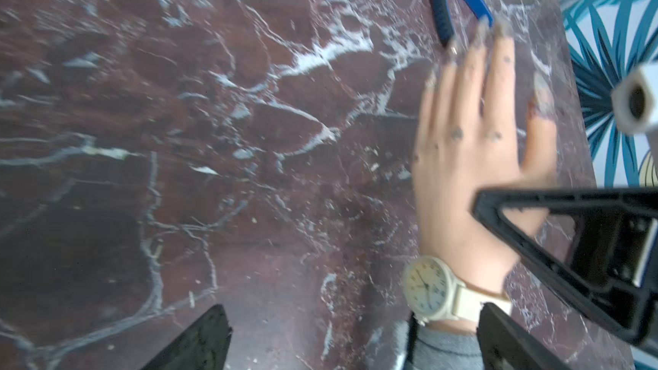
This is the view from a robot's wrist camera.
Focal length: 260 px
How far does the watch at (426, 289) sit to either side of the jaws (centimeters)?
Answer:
4.7 cm right
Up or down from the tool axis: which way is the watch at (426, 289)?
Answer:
down
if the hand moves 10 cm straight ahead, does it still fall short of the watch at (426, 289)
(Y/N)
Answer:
N
